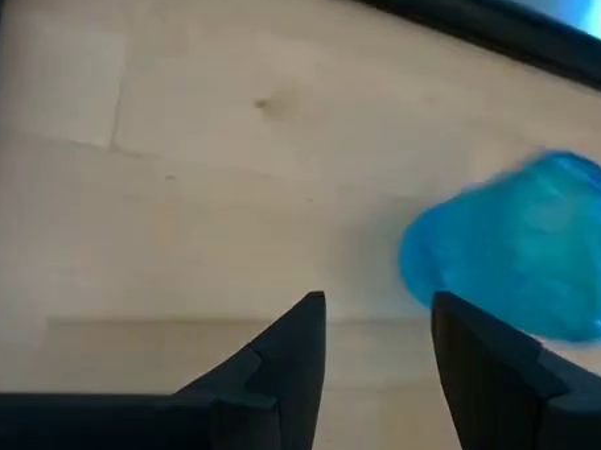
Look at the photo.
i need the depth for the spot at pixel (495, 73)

approximately 26.1cm

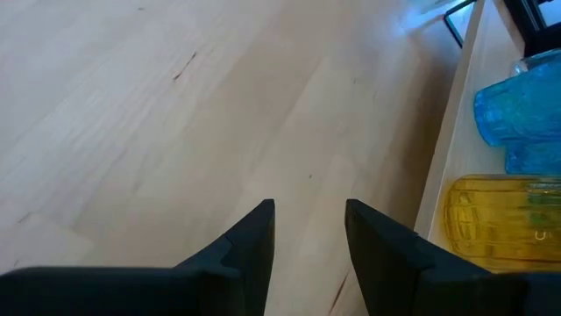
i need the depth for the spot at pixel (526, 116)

approximately 22.5cm

